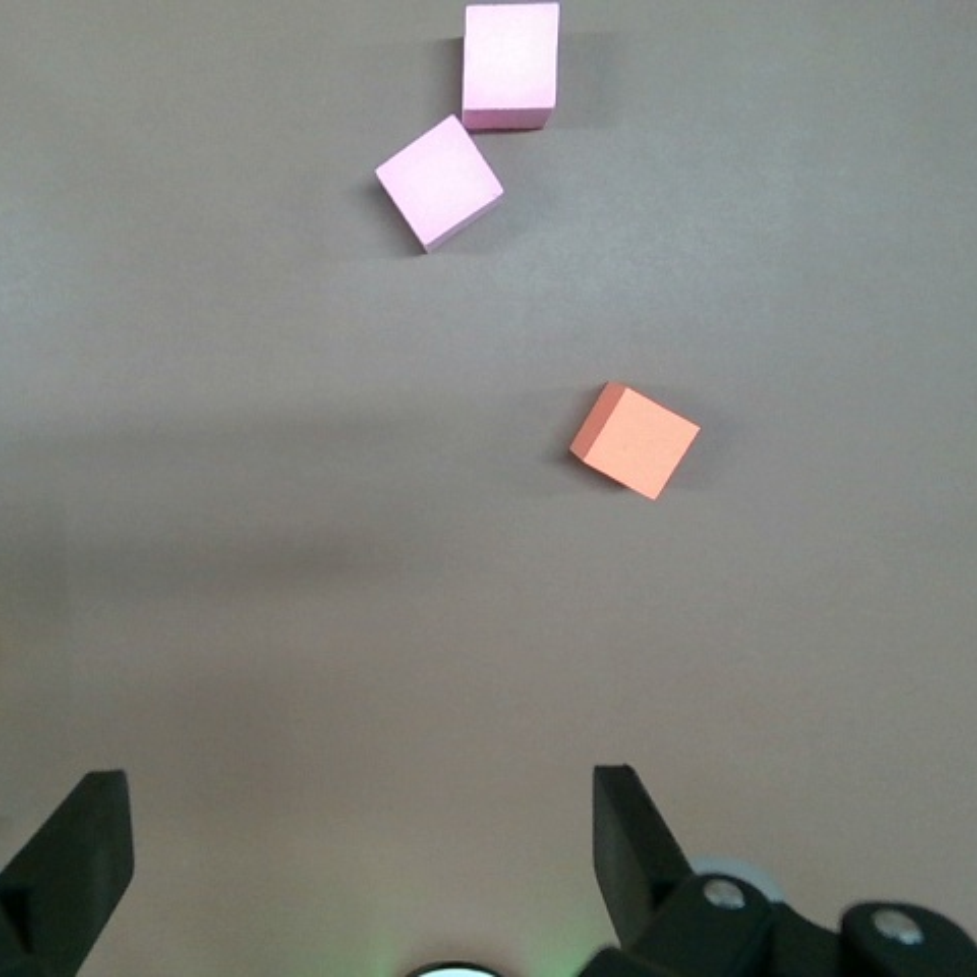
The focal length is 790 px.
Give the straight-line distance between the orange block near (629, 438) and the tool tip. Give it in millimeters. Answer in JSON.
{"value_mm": 419}
